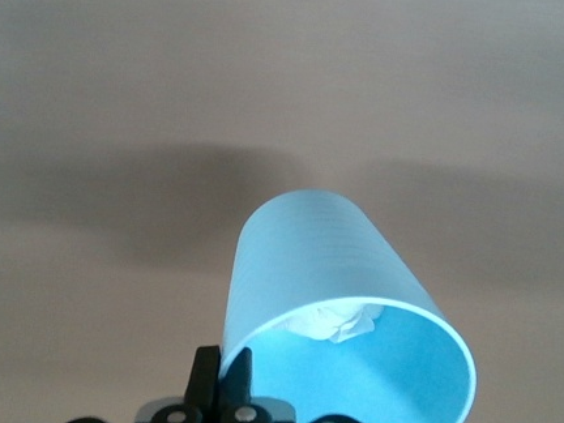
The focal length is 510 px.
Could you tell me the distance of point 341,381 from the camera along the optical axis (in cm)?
19.4

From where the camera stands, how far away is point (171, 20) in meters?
0.251

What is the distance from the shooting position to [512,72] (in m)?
0.263

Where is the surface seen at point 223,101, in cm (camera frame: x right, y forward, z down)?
(-3.2, 27.0, -6.0)

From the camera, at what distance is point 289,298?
137mm

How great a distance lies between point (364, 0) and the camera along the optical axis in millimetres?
248

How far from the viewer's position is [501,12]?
250 millimetres

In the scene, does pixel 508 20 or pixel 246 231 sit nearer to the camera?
pixel 246 231

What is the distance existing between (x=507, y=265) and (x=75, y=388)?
0.998ft

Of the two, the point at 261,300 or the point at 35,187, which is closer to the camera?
the point at 261,300

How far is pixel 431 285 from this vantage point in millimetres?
320

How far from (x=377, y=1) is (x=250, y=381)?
0.635 feet

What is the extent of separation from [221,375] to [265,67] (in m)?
0.171

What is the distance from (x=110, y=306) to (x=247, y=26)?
0.651ft

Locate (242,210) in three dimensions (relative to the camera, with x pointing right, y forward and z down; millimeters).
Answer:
(-24, 298, -1)

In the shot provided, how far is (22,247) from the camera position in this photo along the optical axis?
12.18 inches

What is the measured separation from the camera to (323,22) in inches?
9.94

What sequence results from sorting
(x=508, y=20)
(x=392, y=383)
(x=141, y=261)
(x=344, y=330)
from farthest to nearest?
1. (x=141, y=261)
2. (x=508, y=20)
3. (x=344, y=330)
4. (x=392, y=383)

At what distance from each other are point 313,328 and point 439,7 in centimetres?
16.8

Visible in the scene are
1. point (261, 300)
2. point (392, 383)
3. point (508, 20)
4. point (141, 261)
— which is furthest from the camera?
point (141, 261)

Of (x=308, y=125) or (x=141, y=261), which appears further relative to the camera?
(x=141, y=261)

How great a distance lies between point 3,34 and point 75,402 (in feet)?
0.850

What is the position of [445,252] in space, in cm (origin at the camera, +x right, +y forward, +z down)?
(9.8, 31.1, 2.5)
